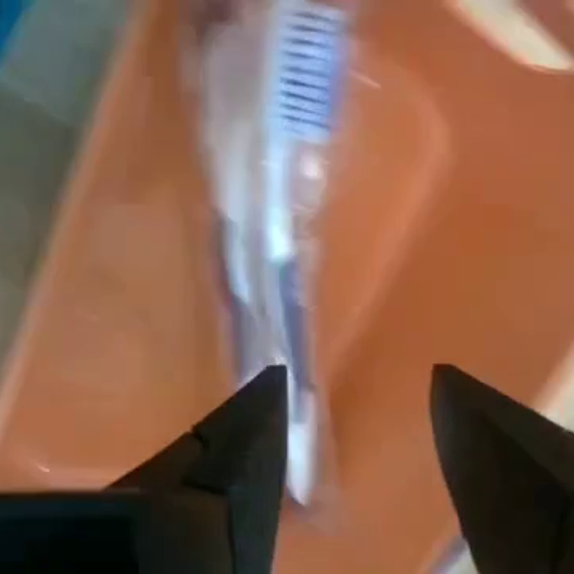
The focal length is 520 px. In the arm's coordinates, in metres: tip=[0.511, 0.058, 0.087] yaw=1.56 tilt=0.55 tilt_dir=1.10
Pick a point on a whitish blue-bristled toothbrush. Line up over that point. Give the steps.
Whitish blue-bristled toothbrush: at (281, 239)
Where the gripper would land: (271, 287)
Error right in the picture ≈ 0.004 m
Error up in the picture ≈ 0.014 m
Picture right, in the arm's axes = (cos(yaw), sin(yaw)) = (cos(1.56), sin(1.56)) = (0.011, 1.000)
Picture up, in the arm's axes = (-sin(yaw), cos(yaw)) = (-1.000, 0.011)
Move = error right * picture right + error up * picture up = 0.004 * (0.011, 1.000) + 0.014 * (-1.000, 0.011) = (-0.014, 0.004) m
Goal = tip + move = (0.511, 0.058) + (-0.014, 0.004) = (0.497, 0.062) m
Length of the move = sqrt((-0.014)^2 + 0.004^2) = 0.015 m
Lined up before the move (within 0.02 m)? 0.015 < 0.02, so yes
